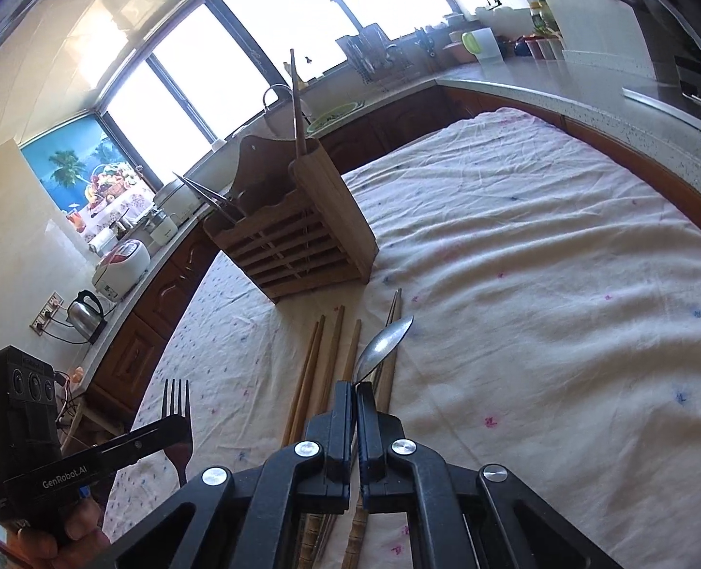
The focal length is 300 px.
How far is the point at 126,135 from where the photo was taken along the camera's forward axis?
1784 millimetres

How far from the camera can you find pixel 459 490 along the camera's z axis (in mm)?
60

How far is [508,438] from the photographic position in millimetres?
130

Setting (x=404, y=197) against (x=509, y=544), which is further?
(x=404, y=197)

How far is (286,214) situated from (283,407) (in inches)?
6.79

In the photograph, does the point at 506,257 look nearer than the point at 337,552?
No

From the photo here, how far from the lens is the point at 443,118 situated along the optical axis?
1140 millimetres

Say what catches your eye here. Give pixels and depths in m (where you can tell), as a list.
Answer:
- metal fork (178, 454): 0.153 m
- metal spoon (386, 346)

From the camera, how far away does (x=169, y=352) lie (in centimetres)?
46.8

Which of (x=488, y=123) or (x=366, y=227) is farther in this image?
(x=488, y=123)

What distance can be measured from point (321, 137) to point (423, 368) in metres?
1.297

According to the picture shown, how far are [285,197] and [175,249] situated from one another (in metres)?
1.360

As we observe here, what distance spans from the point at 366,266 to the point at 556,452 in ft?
0.798

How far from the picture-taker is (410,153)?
51.9 cm

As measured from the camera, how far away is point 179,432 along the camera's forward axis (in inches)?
6.08

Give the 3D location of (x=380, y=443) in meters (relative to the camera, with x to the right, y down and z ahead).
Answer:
(0.009, 0.047, 0.079)

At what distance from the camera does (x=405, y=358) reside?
0.691 feet

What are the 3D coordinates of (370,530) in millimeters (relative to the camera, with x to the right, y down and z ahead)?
(12, 139, 127)
